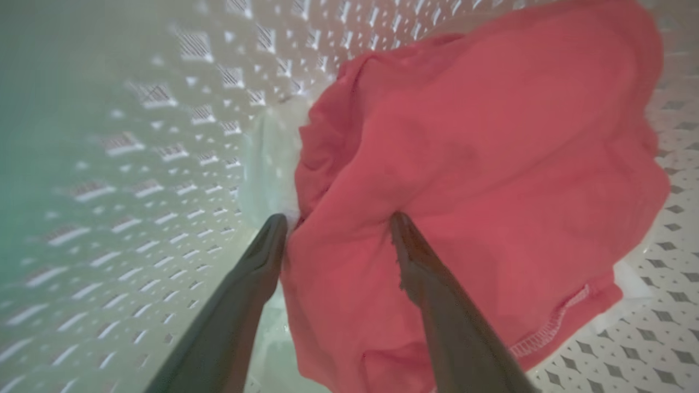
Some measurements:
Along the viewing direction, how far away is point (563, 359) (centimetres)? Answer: Approximately 15.1 centimetres.
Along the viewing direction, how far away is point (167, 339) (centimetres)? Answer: Approximately 12.7 centimetres.
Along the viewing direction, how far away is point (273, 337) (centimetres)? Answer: Approximately 16.1 centimetres.
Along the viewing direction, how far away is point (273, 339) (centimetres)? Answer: Approximately 16.1 centimetres.
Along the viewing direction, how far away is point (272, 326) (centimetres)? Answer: Approximately 16.2 centimetres.
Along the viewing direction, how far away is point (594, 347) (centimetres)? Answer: Approximately 14.4 centimetres.
